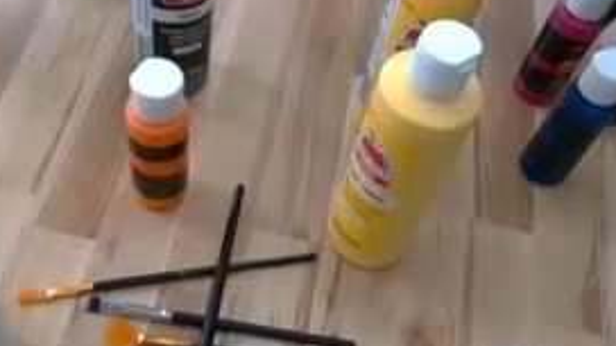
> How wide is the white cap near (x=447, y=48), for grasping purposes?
28 mm
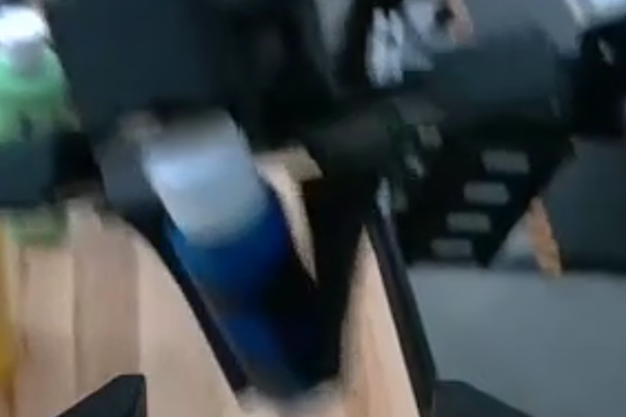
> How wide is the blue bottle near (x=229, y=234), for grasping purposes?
29 mm
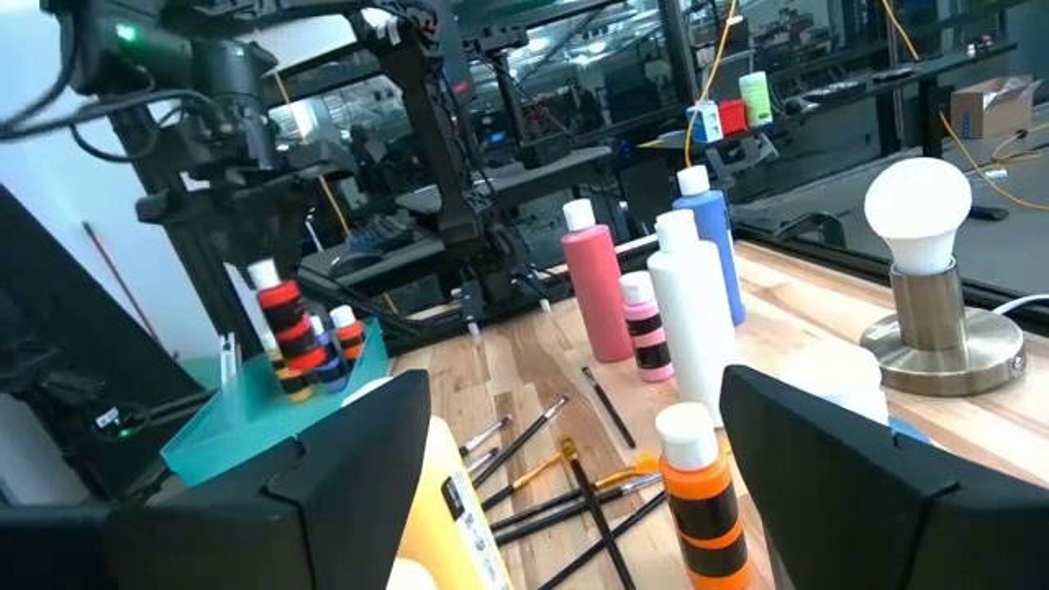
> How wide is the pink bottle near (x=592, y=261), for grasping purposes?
45 mm
